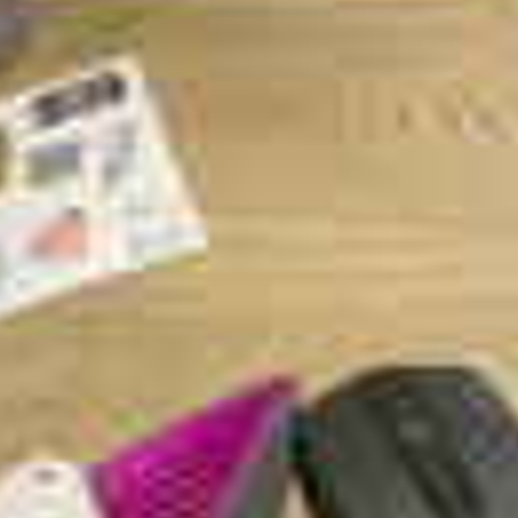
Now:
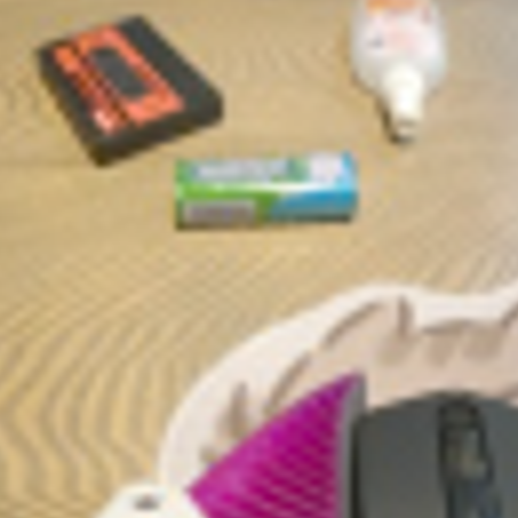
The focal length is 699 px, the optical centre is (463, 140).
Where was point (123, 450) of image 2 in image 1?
out of view
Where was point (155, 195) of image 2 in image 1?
out of view
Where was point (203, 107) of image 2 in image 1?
out of view
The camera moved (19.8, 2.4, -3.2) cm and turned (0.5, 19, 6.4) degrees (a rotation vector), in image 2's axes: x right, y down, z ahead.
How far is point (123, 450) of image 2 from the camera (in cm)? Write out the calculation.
In image 1: out of view, so can't triangulate
Depth ≈ 21.1 cm
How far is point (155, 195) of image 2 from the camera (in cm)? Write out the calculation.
In image 1: out of view, so can't triangulate
Depth ≈ 32.0 cm
